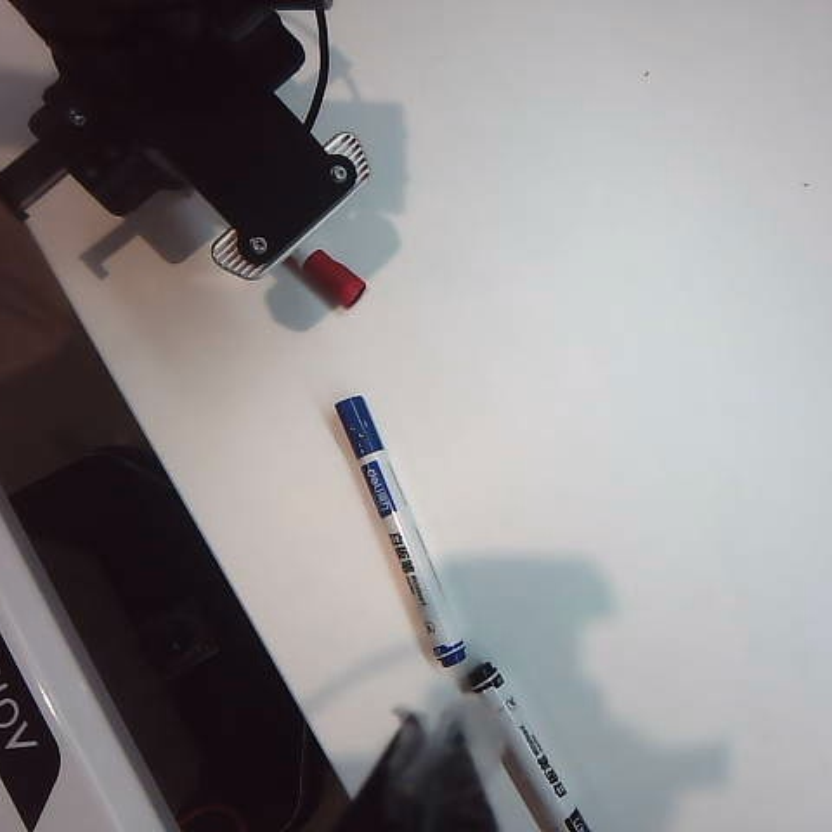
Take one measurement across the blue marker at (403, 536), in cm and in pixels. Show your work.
Physical size ~ 14.4 cm
Edge pixels: (346, 398), (456, 664)
Apparent size = sqrt((456 - 346)**2 + (664 - 398)**2) = 288 px
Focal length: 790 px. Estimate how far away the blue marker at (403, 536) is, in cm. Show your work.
Depth = focal length * physical size / apparent size = 790 * 14.4 / 288 = 39.5 cm
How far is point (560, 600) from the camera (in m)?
0.414
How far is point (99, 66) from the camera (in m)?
0.290
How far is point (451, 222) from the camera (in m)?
0.446
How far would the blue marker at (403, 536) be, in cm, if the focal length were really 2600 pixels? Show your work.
Depth = focal length * physical size / apparent size = 2600 * 14.4 / 288 = 130.0 cm
